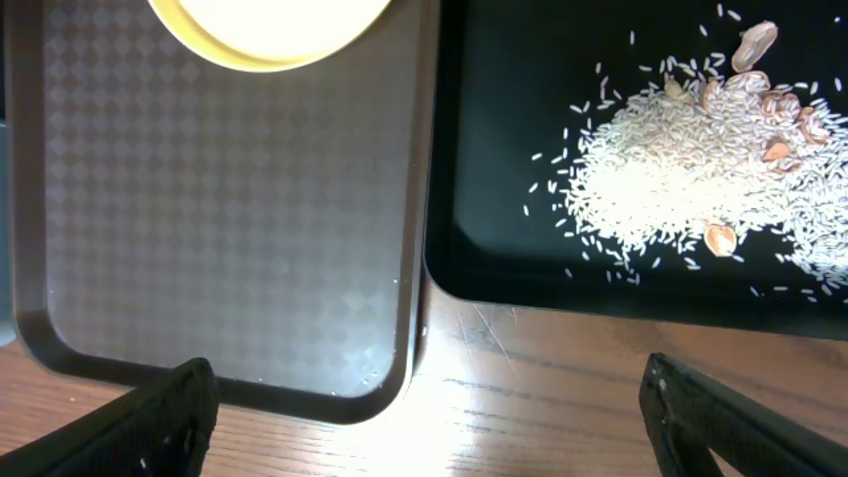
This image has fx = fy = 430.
For alignment with the rice scraps seen at (x=676, y=172), how should the TCP move sideways and vertically in the tool frame, in mm?
right: 141 millimeters, up: 5 millimeters
How far in front of the end effector tip, along its axis, is the rice scraps seen at (x=676, y=172), in mm?
159 millimeters
Find: distance between gripper tips and the black tray seen at (x=531, y=252). Answer in mm.
178 millimeters
